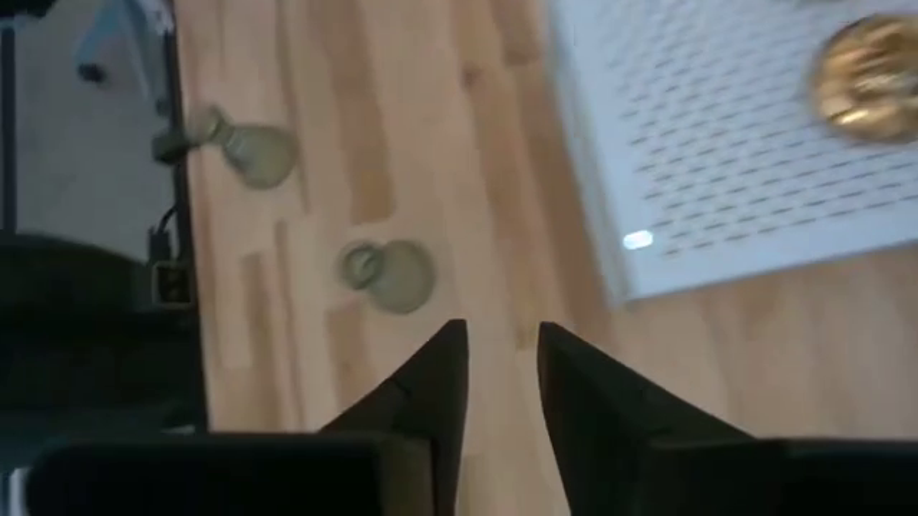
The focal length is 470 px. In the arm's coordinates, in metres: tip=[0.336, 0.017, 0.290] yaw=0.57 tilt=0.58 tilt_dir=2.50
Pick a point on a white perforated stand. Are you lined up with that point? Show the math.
White perforated stand: at (732, 192)
Where the gripper would land: (553, 343)
Gap right in the image ≈ 0.100 m
Gap up in the image ≈ 0.076 m
Image right, in the arm's axes = (cos(yaw), sin(yaw)) = (cos(0.57), sin(0.57)) = (0.842, 0.540)
Image up, in the arm's axes = (-sin(yaw), cos(yaw)) = (-0.540, 0.842)
Move = gap right × image right + gap up × image up = 0.100 × (0.842, 0.540) + 0.076 × (-0.540, 0.842) = (0.043, 0.118) m
New position = tip + move = (0.336, 0.017) + (0.043, 0.118) = (0.379, 0.135) m
Length of the move = √(0.043² + 0.118²) = 0.126 m
Lined up (within 0.02 m)? 0.126 ≥ 0.02, so no
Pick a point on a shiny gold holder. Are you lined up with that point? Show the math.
Shiny gold holder: at (865, 76)
Where the gripper would land: (553, 343)
Gap right in the image ≈ 0.157 m
Gap up in the image ≈ 0.124 m
Image right, in the arm's axes = (cos(yaw), sin(yaw)) = (cos(0.57), sin(0.57)) = (0.842, 0.540)
Image up, in the arm's axes = (-sin(yaw), cos(yaw)) = (-0.540, 0.842)
Move = gap right × image right + gap up × image up = 0.157 × (0.842, 0.540) + 0.124 × (-0.540, 0.842) = (0.065, 0.189) m
New position = tip + move = (0.336, 0.017) + (0.065, 0.189) = (0.401, 0.206) m
Length of the move = √(0.065² + 0.189²) = 0.200 m
Lined up (within 0.02 m)? 0.200 ≥ 0.02, so no
